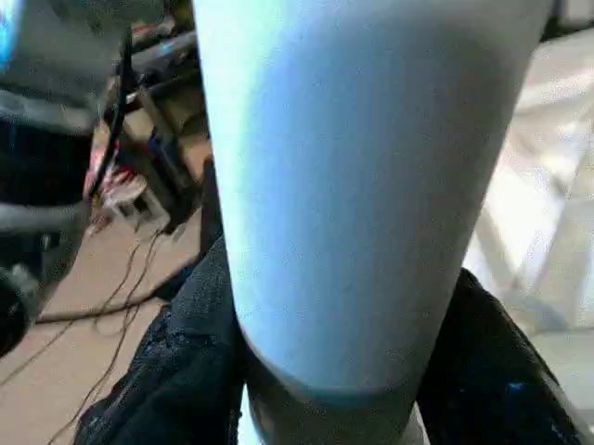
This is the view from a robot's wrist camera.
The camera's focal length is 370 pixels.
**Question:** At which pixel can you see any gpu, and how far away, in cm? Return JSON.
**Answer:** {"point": null, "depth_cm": null}

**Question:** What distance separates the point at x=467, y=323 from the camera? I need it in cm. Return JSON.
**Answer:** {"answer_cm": 7.0}

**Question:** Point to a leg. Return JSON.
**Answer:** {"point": [372, 185]}

